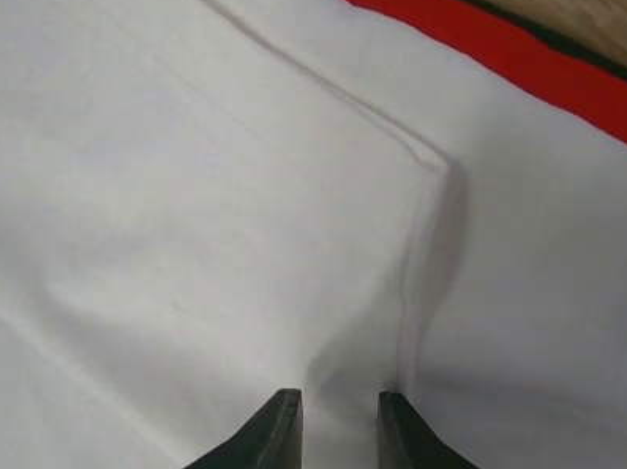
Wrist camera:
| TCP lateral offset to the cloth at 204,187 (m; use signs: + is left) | 0.033 |
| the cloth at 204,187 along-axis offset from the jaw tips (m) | 0.043 |
